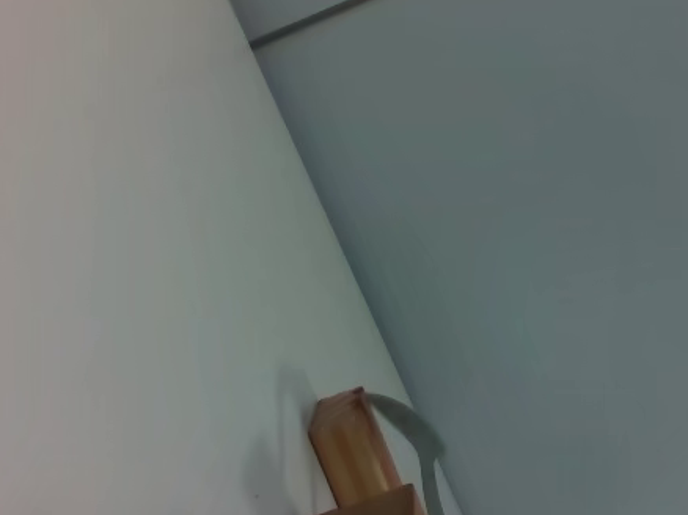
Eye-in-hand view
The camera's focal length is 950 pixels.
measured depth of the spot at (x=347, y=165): 49.1 cm
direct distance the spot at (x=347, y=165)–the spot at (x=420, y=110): 4.6 cm
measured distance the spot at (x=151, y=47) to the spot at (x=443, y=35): 22.4 cm
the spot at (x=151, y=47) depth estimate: 27.1 cm
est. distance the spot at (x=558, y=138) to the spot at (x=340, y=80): 11.4 cm
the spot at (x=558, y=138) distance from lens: 48.5 cm
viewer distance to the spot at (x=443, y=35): 46.5 cm
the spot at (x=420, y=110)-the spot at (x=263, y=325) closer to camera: The spot at (x=263, y=325)
